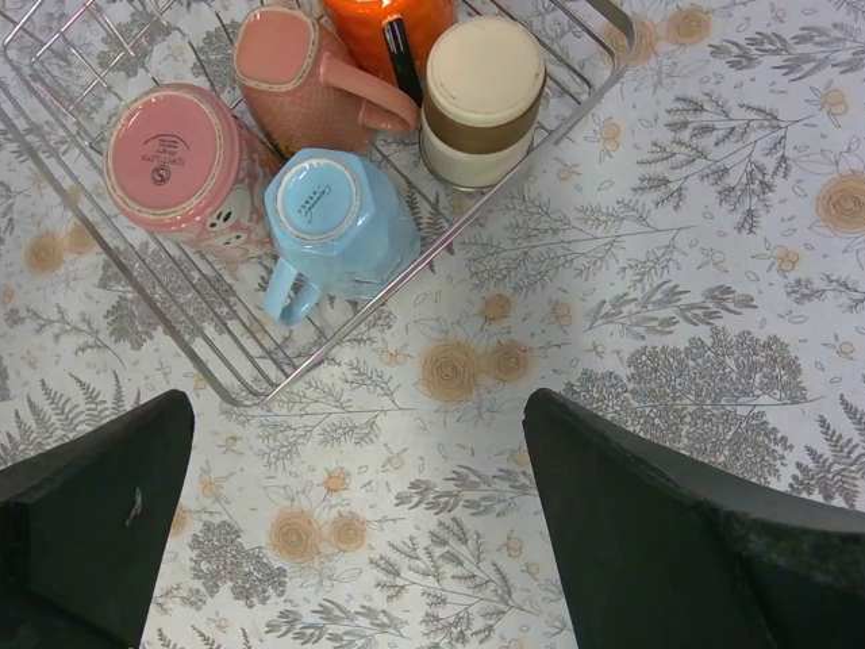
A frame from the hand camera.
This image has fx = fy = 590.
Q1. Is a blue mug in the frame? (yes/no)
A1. yes

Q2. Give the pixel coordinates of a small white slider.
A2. I can't see the small white slider here.

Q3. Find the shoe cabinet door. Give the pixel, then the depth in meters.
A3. I can't see the shoe cabinet door here.

